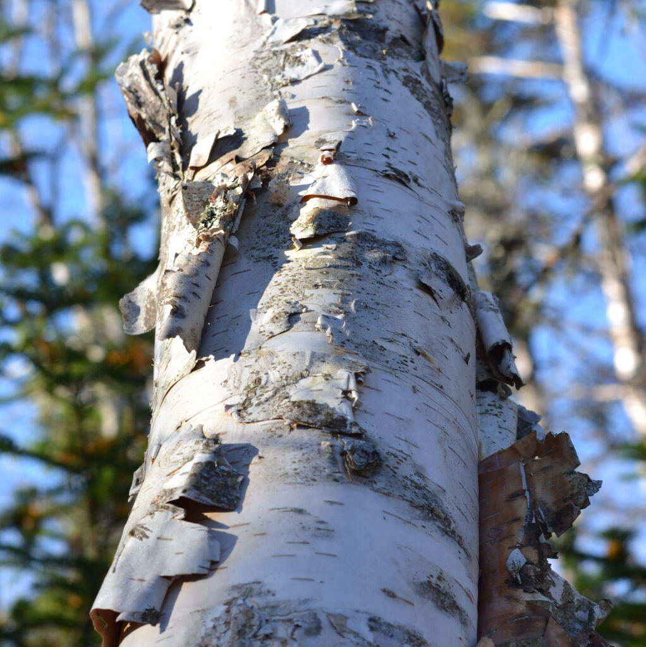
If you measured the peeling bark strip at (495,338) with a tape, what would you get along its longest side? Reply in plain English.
Tip to tip, the peeling bark strip at (495,338) measures about 0.068 meters.
